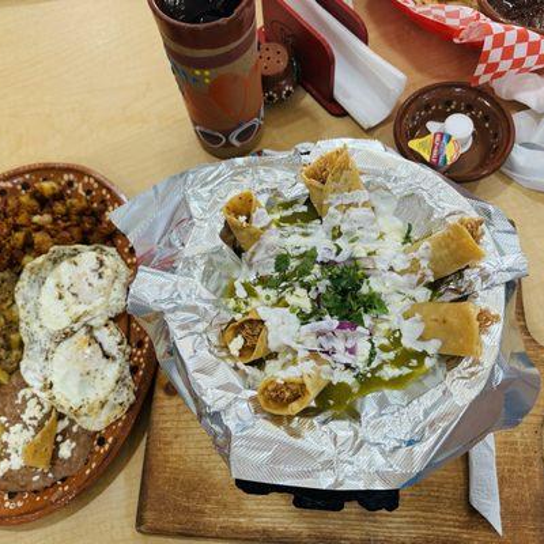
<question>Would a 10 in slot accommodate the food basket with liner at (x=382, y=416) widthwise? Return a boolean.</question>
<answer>False</answer>
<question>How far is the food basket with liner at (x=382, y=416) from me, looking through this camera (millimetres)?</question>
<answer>Roughly 606 mm from the viewpoint.</answer>
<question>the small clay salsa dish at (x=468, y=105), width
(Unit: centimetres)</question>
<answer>Around 11.1 cm across.</answer>
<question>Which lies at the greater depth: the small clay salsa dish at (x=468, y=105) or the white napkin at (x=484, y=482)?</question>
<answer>The small clay salsa dish is farther.</answer>
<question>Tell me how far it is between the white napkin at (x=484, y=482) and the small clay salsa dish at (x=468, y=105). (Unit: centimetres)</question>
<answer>34.5 cm</answer>
